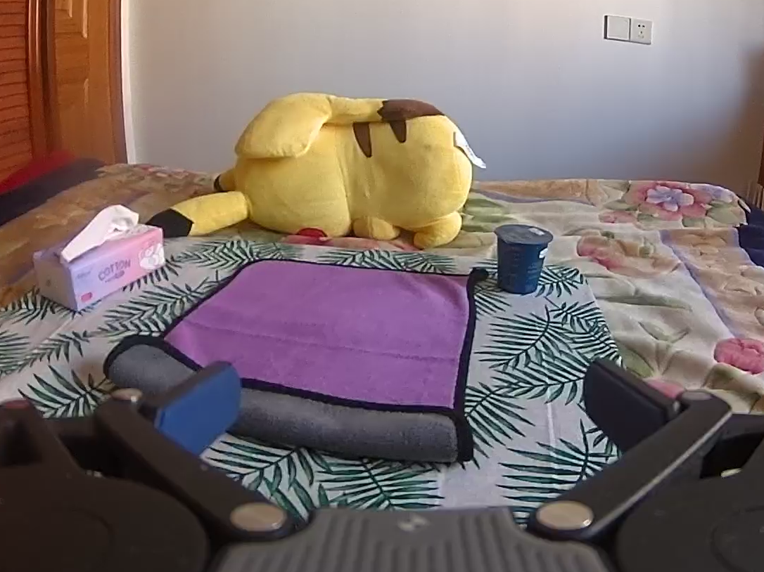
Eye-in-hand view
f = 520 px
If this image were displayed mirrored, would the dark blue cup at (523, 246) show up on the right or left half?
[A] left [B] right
[A] left
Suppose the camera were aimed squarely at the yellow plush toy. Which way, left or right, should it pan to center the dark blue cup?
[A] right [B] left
[A] right
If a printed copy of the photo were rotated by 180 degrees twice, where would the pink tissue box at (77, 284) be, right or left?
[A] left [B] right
[A] left
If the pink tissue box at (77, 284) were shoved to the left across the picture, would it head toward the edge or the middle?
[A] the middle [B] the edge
[B] the edge
